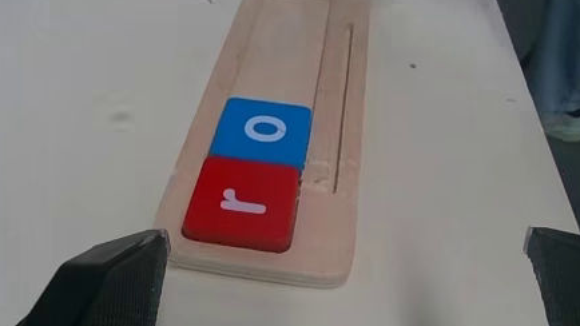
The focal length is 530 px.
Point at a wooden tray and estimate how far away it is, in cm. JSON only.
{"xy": [296, 48], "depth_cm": 20.5}
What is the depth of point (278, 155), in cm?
15.3
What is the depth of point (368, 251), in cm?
14.6
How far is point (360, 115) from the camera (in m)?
0.18
